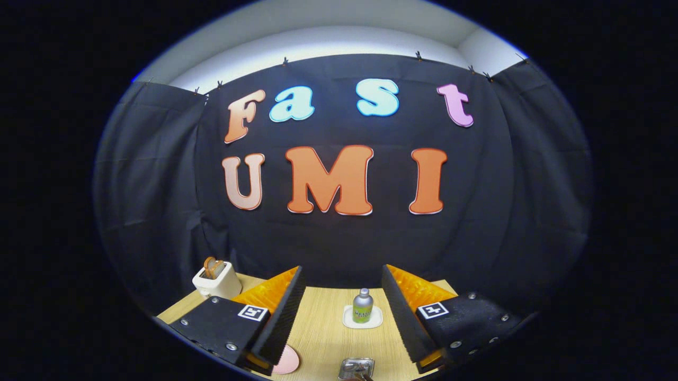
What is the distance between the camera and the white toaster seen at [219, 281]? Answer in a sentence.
The white toaster seen at [219, 281] is at a depth of 16.1 inches.
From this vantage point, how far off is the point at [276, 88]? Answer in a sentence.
In this image, the depth of the point at [276, 88] is roughly 25.6 inches.
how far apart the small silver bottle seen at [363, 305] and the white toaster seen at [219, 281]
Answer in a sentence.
The distance from the small silver bottle seen at [363, 305] to the white toaster seen at [219, 281] is 18.8 inches.
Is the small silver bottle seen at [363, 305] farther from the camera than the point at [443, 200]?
No
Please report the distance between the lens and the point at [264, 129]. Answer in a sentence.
Along the camera's viewing axis, the point at [264, 129] is 27.2 inches out.
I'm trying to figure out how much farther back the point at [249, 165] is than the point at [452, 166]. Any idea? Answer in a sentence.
Along the viewing axis, the point at [249, 165] lies beyond the point at [452, 166] by 5.3 inches.
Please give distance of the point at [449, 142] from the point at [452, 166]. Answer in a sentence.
Measured point to point, the point at [449, 142] and the point at [452, 166] are 4.6 inches apart.
